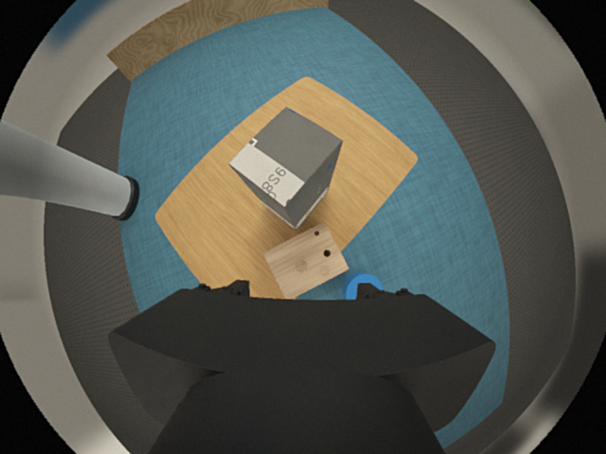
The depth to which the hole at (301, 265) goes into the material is 0.5 centimetres.
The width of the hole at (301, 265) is 1.5 centimetres.
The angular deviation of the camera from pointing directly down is 8°.
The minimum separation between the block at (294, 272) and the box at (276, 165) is 0.8 centimetres.
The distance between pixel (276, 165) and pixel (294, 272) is 14.4 centimetres.
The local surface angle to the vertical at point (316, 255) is 90°.
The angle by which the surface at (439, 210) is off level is 0°.
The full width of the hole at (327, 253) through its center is 0.9 centimetres.
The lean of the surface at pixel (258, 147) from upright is 90°.
